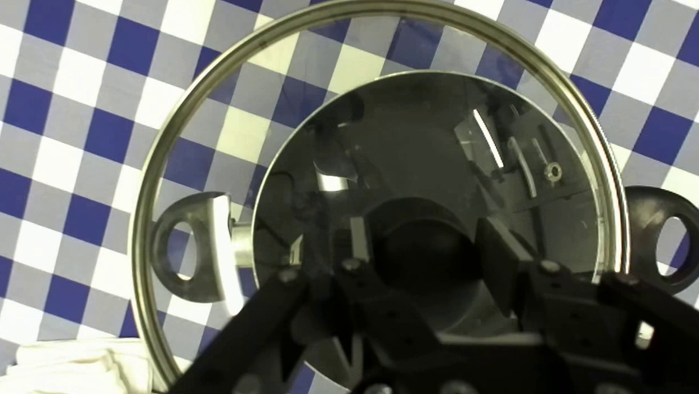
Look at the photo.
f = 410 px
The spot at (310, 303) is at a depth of 114 millimeters.
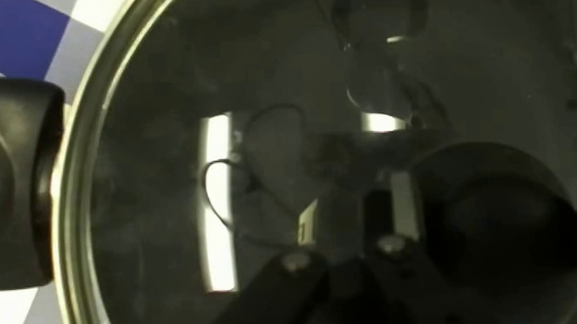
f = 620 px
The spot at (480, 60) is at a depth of 200 millimeters.
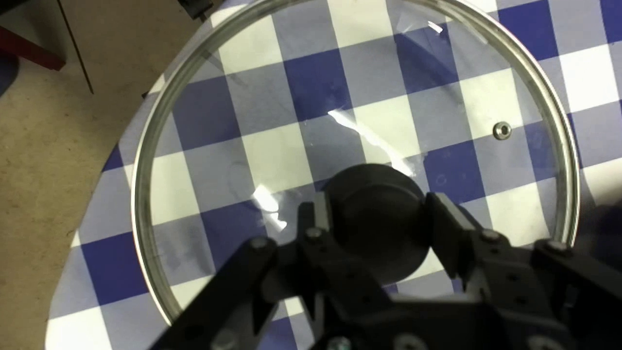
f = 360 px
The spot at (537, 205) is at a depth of 269 millimeters.
